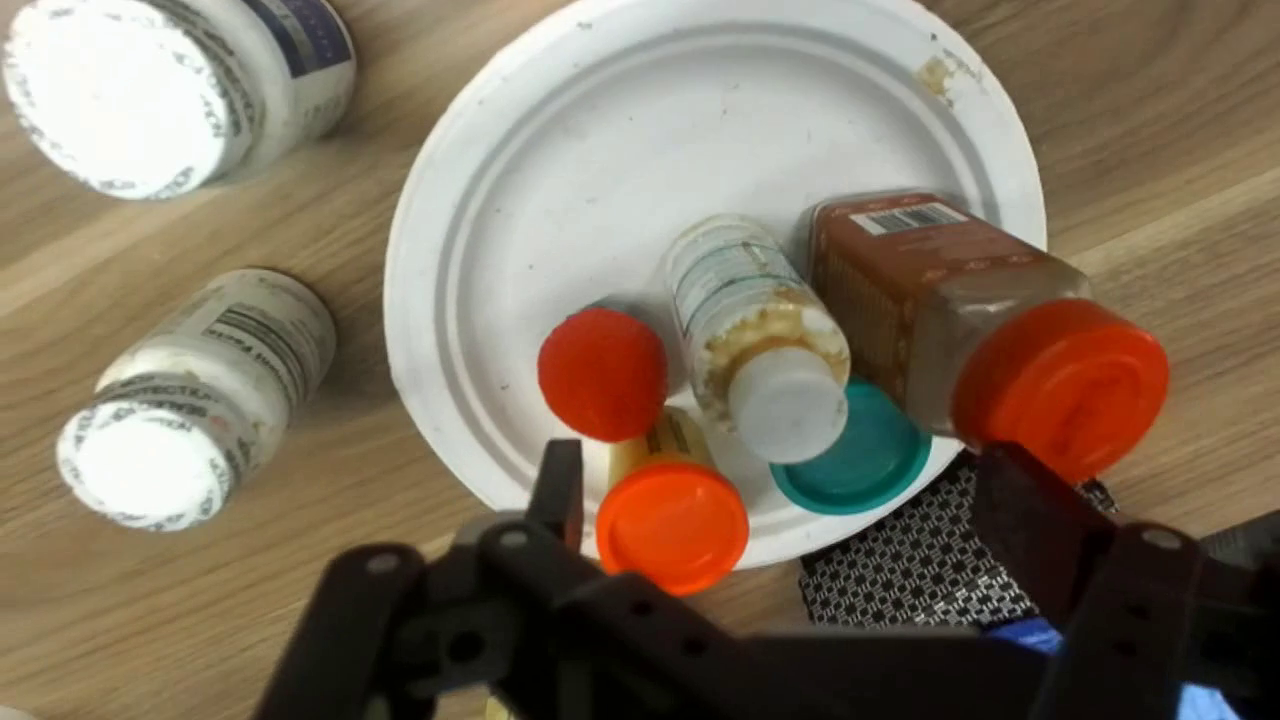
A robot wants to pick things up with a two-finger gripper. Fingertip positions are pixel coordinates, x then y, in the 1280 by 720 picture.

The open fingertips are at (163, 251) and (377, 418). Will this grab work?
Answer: No

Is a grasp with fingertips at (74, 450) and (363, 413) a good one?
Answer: Yes

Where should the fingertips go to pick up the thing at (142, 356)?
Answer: [[84, 326], [312, 466]]

